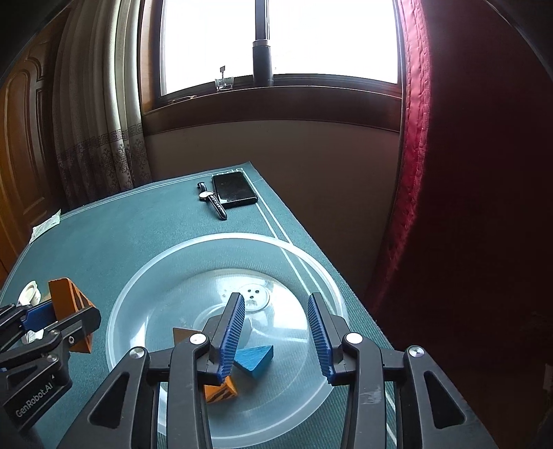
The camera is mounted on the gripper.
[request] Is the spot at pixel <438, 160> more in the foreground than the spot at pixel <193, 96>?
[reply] yes
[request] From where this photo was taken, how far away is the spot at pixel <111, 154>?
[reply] 68.3 centimetres
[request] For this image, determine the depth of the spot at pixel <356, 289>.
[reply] 87.1 centimetres
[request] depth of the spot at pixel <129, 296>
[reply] 18.2 centimetres
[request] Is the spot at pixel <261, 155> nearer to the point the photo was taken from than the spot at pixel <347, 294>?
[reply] no
